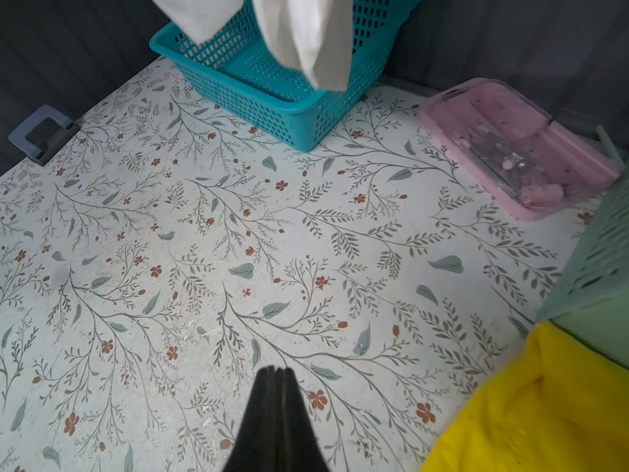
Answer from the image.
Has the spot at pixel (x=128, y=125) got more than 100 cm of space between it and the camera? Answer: nope
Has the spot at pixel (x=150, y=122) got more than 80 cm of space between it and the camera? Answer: nope
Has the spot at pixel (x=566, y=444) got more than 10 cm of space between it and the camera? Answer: yep
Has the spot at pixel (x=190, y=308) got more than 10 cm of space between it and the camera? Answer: yep
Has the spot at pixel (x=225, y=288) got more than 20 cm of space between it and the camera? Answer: yep
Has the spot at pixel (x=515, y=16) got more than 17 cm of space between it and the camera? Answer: yep
